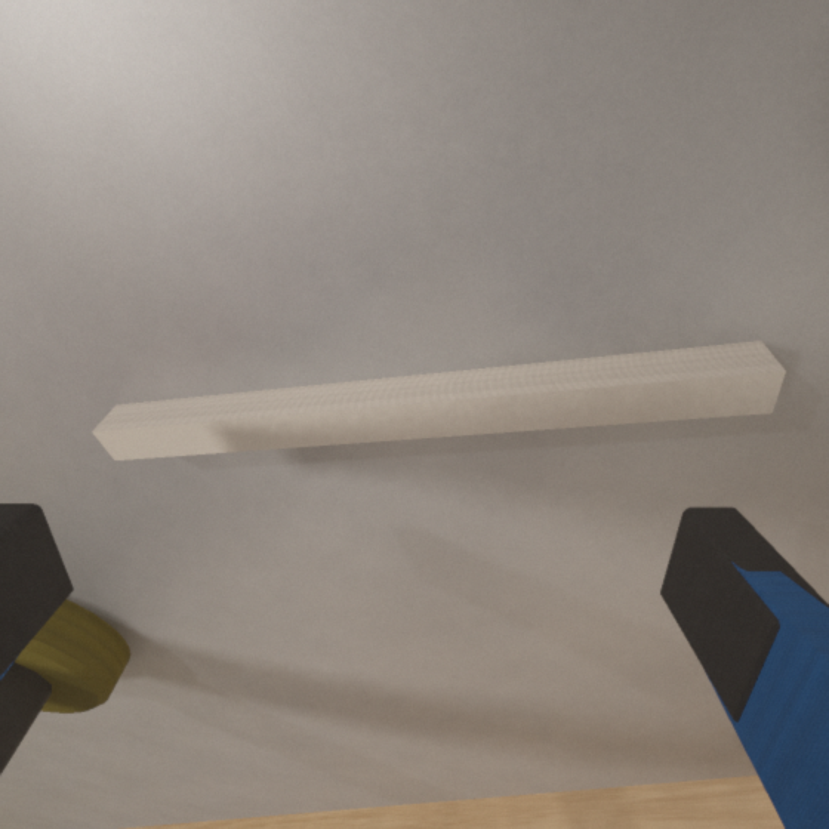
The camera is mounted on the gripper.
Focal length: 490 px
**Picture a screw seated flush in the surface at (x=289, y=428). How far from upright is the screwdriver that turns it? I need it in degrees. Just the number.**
0

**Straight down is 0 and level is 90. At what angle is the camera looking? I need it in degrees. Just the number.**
40

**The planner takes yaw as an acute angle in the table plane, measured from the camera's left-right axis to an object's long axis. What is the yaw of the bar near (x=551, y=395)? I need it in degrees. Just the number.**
11

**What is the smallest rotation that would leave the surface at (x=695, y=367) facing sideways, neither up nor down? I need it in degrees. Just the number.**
0

